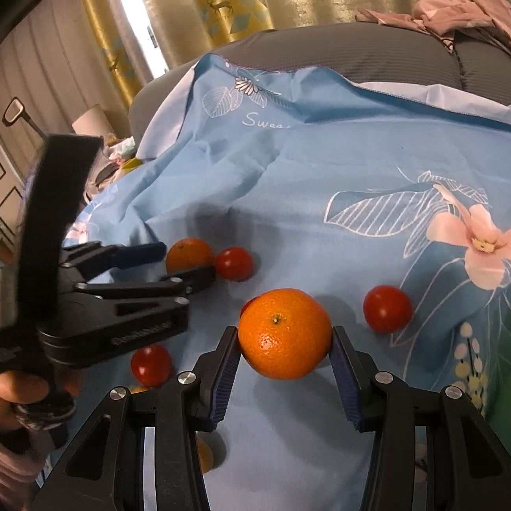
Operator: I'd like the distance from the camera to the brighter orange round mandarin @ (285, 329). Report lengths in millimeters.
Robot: The camera is 97 mm from the brighter orange round mandarin @ (285, 329).
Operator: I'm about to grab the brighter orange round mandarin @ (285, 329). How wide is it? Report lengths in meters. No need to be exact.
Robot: Maybe 0.04 m.
